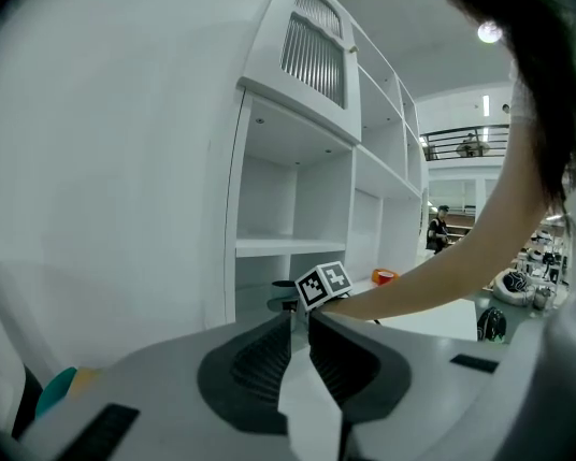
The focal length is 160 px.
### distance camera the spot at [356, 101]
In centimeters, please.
Close to 32.9 cm.

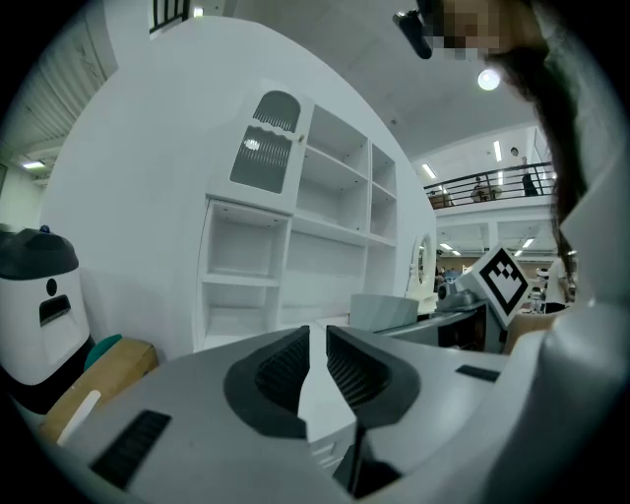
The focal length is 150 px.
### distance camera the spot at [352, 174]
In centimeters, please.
Close to 71.1 cm.

